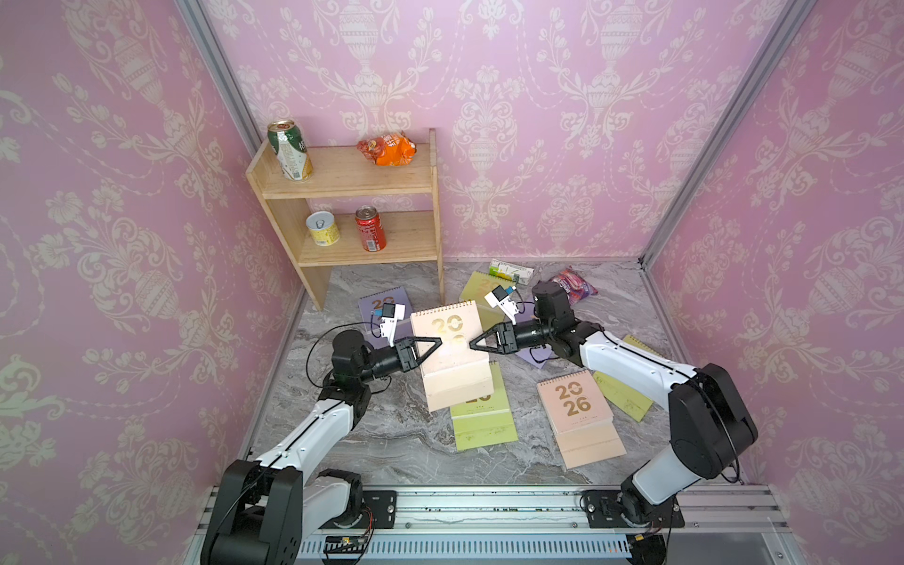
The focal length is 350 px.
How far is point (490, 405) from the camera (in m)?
0.89
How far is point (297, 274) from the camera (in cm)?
95.8
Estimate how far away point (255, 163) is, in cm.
75.2
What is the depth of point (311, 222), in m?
0.94
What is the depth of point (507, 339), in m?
0.71
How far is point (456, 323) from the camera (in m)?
0.77
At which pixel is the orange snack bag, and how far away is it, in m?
(392, 148), 0.773 m
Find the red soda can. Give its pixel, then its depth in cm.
(371, 229), 88.5 cm
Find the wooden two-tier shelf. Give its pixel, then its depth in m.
(356, 211), 0.885 m
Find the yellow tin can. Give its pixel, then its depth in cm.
(322, 224), 93.8 cm
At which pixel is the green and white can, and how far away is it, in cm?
(287, 142), 71.7 cm
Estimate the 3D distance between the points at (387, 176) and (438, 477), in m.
0.70
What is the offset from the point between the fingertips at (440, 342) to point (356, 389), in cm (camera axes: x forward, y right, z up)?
-10.8, -15.2, -7.3
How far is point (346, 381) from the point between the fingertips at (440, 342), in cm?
21.0
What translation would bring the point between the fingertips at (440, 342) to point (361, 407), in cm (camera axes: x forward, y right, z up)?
-12.0, -13.8, -10.3
